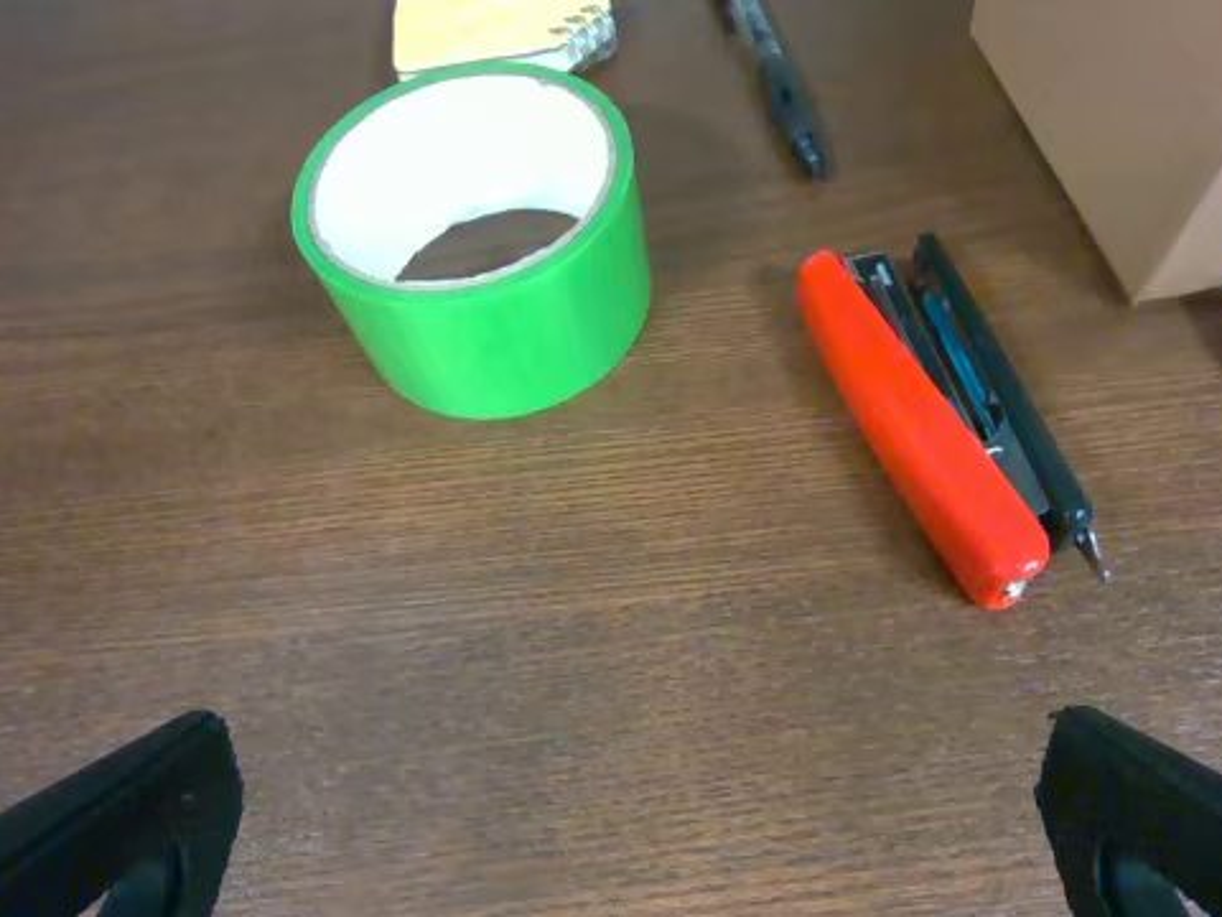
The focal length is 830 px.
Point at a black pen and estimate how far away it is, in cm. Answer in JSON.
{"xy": [782, 92], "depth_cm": 28.2}
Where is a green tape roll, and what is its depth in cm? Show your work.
Pixel: (487, 138)
Edge pixels: (446, 70), (493, 416)
Apparent span = sqrt((493 - 446)^2 + (416 - 70)^2) = 349 px
True span ≈ 9.7 cm
Depth = focal length * true span / apparent span = 830 * 9.7 / 349 = 23.1 cm
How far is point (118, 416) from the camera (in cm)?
24.5
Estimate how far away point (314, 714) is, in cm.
19.5
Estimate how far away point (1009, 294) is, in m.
0.237
